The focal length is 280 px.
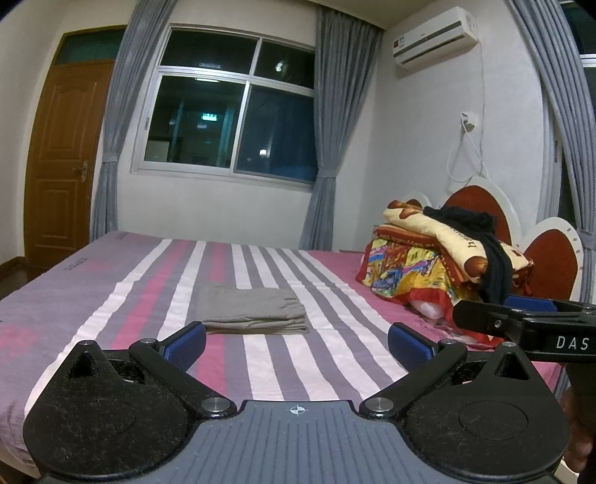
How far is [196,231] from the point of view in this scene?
7.143 feet

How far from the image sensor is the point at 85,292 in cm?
65.9

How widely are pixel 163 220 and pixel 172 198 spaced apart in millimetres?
185

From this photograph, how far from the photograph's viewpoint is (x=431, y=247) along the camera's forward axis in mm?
997

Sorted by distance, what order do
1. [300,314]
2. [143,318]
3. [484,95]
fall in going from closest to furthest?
1. [143,318]
2. [300,314]
3. [484,95]

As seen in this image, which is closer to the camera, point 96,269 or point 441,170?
point 96,269

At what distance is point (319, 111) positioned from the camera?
2196 mm

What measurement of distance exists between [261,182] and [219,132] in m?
0.576

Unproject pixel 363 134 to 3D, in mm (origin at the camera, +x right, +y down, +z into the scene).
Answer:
(626, -1203, 2442)

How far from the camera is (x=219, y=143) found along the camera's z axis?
2.143m

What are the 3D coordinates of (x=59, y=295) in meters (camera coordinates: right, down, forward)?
(-0.693, 0.101, 0.588)

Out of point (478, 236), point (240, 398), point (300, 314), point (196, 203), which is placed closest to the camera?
point (240, 398)

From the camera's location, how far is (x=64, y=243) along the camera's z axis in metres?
1.729

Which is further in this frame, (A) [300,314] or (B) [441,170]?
(B) [441,170]

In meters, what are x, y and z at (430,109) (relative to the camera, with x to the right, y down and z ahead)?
(0.953, -1.083, 1.631)

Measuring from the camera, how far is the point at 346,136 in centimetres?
234.8

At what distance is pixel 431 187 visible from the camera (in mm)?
1673

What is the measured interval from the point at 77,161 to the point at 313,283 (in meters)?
2.087

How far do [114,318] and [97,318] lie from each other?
51 mm

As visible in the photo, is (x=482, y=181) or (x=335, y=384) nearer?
(x=335, y=384)

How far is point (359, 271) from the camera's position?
135.4 centimetres

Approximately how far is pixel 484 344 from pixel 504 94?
1.356 meters

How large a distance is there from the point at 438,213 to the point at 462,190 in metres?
0.469
